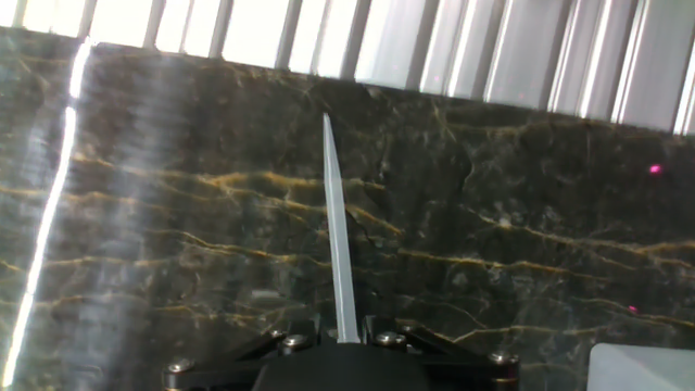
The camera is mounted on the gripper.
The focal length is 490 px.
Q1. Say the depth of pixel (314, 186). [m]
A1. 0.295 m

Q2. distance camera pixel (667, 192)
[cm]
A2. 29.4 cm

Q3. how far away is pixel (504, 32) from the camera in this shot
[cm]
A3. 29.6 cm

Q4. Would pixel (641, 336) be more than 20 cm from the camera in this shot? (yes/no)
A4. Yes

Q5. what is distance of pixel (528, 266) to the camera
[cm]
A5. 29.4 cm

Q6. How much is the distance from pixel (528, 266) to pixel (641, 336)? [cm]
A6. 7.9 cm

